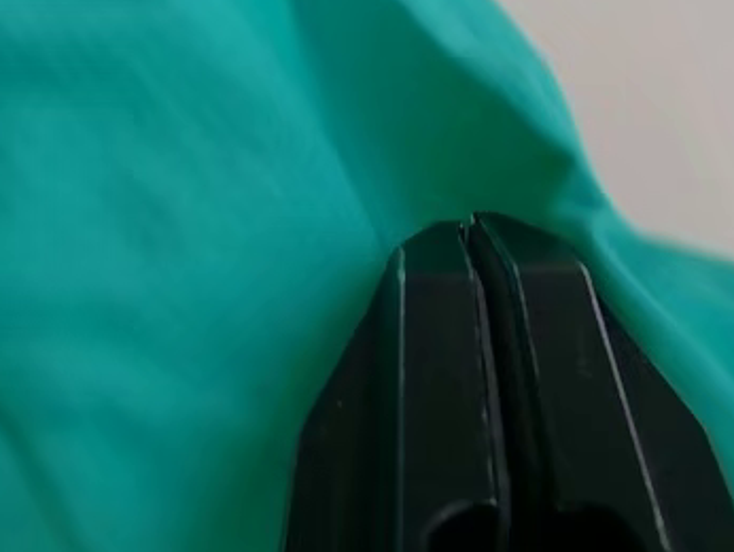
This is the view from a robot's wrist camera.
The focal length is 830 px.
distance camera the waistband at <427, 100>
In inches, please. around 4.0 in
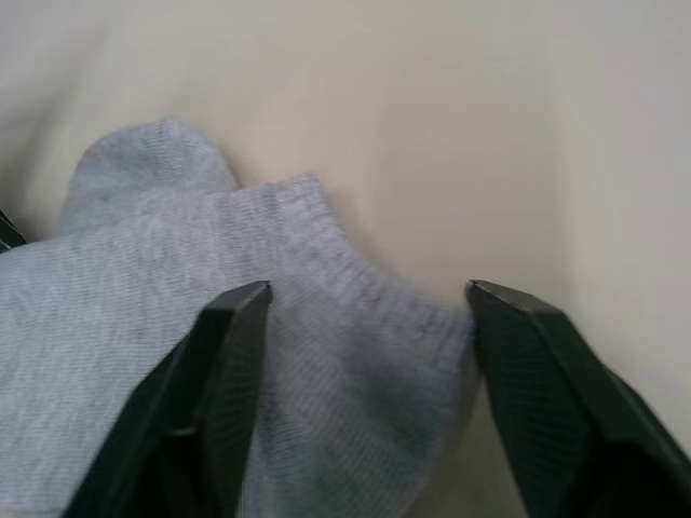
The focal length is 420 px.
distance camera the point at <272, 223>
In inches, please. around 4.4 in
